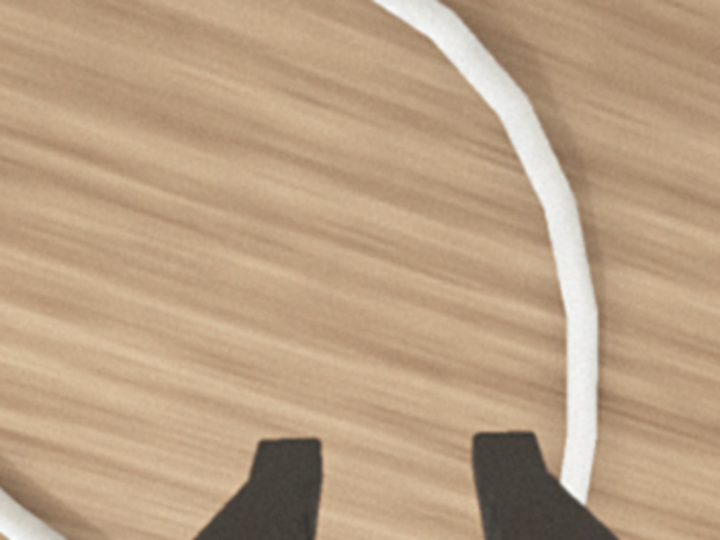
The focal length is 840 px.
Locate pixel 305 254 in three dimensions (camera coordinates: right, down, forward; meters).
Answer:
(-0.011, -0.003, 0.164)

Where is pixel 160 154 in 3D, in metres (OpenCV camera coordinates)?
(-0.037, -0.022, 0.158)

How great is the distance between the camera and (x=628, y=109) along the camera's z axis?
155 mm

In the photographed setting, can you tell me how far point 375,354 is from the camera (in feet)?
0.562

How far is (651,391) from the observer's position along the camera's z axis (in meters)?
0.174

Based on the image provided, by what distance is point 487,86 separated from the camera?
14.8 cm

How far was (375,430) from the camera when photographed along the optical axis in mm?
177

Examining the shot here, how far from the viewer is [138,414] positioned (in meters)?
0.176

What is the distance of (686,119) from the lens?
6.12 inches

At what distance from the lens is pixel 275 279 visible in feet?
0.544

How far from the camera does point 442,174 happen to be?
0.522 ft
